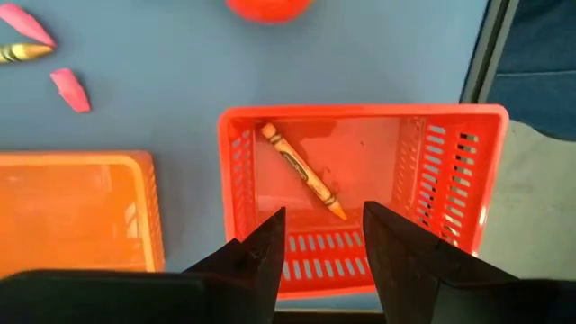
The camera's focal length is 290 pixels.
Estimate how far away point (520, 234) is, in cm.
121.2
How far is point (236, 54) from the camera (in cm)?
18.2
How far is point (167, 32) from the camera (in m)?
0.173
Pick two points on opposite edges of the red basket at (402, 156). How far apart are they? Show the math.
True size ≈ 14.7 cm
Edge pixels: (224, 204), (490, 196)
Size in the image = √((490 - 224)² + (204 - 196)²) = 266 px
